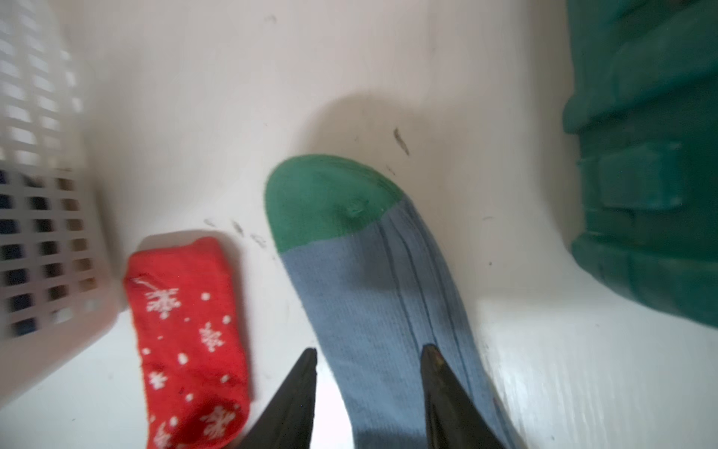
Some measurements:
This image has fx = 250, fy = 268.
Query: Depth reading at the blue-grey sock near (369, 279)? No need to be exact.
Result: Approx. 116 mm
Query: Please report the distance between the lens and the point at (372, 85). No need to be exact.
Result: Approx. 118 mm
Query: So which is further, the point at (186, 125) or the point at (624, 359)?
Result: The point at (186, 125)
